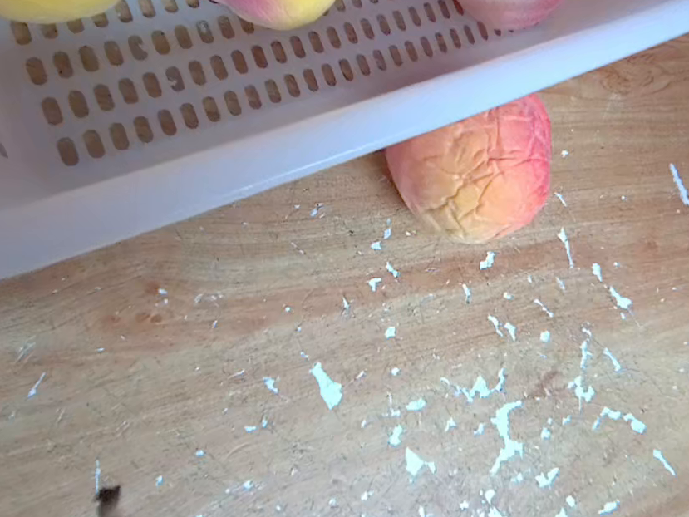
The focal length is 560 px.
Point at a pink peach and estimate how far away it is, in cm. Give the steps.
Position in the image: (474, 170)
Endpoints: (407, 205), (550, 153)
Size in pixels = √((550 - 407)² + (205 - 153)²) = 152 px
Actual size ≈ 6.3 cm
Distance from the camera = focal length · actual size / size in pixels = 560 · 6.3 / 152 = 23.2 cm
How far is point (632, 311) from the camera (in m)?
0.325
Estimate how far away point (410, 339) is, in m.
0.267
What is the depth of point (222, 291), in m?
0.237
